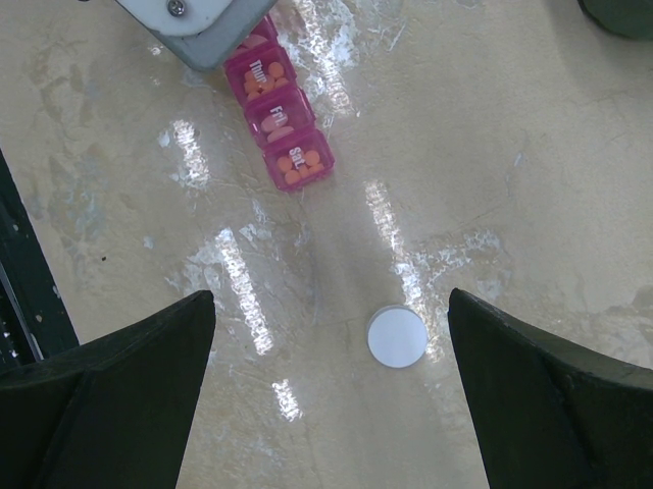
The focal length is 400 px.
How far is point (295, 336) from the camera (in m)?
0.271
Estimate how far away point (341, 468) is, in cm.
27.3
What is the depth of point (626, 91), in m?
0.263
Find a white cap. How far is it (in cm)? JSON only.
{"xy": [397, 336], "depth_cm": 25.8}
